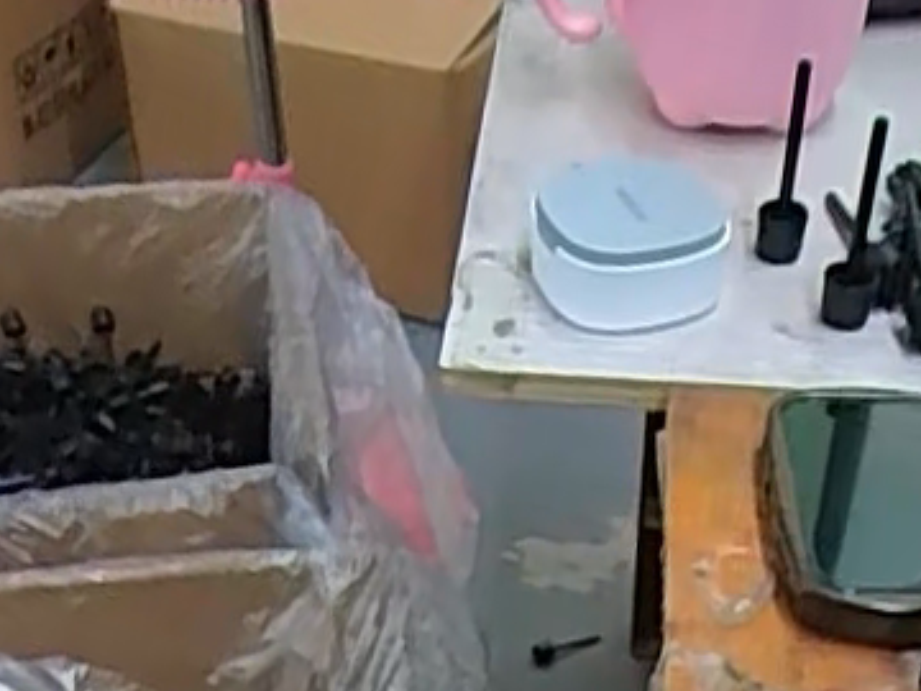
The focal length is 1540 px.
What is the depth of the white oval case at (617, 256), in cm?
46.4
